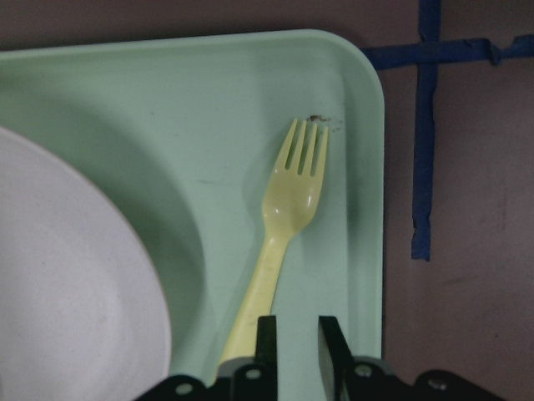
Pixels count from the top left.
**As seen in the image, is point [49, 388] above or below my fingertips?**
below

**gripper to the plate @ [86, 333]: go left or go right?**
left

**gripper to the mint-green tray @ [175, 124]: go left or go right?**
left

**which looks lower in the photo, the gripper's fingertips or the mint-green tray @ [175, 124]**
the gripper's fingertips

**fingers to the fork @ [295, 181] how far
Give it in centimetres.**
7.1 centimetres

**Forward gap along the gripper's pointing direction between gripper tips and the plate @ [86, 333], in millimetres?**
35 millimetres

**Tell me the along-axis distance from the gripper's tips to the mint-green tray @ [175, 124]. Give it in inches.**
1.0 inches

